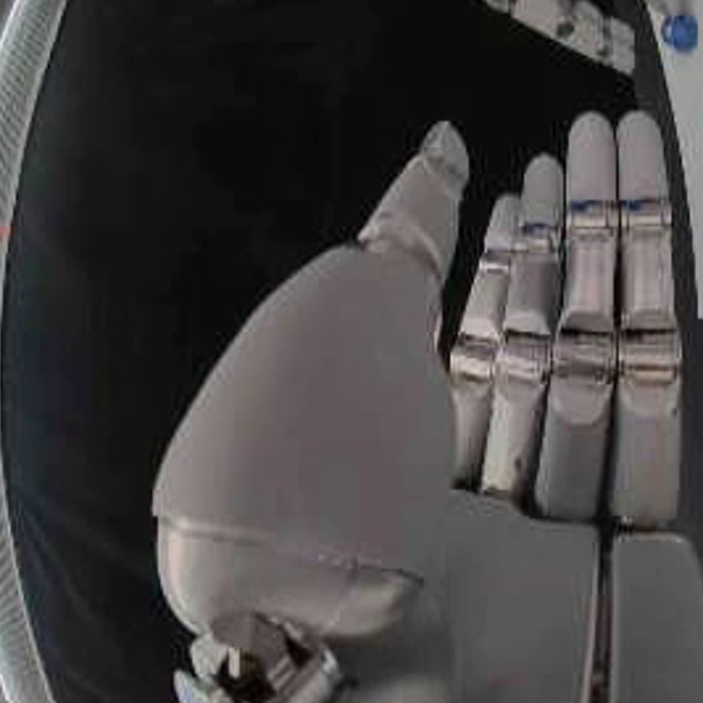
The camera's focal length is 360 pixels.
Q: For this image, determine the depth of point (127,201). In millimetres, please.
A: 743 millimetres.
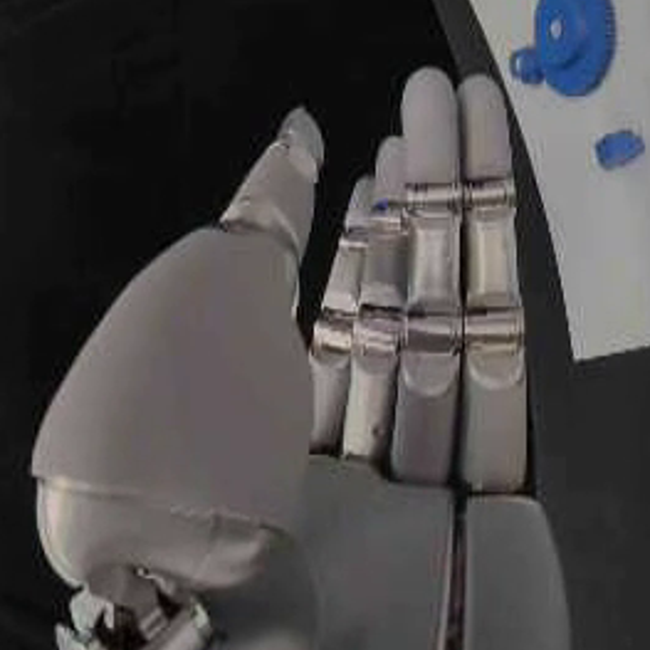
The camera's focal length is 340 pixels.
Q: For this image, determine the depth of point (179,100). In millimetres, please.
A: 625 millimetres.
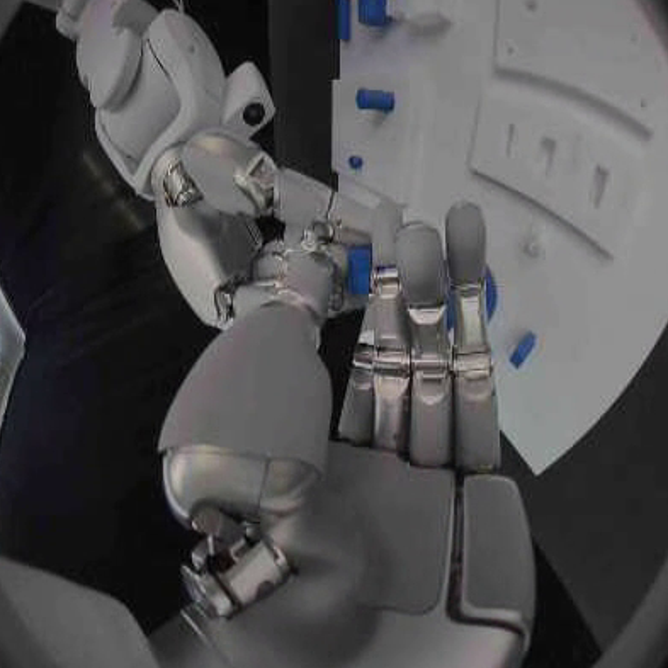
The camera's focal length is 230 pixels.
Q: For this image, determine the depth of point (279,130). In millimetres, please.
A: 468 millimetres.
